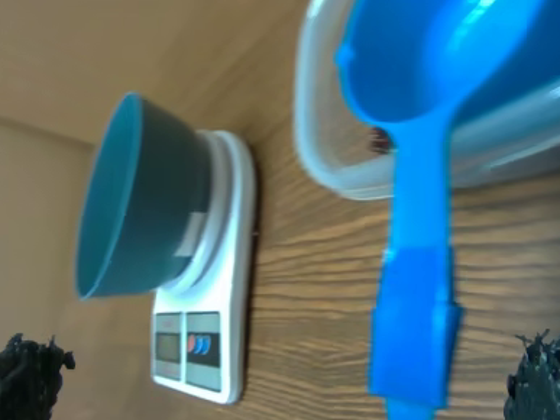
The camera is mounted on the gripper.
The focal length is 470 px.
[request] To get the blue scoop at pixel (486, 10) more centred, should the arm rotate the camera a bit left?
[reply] no
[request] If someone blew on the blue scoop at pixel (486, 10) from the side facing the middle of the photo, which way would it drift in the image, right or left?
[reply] right
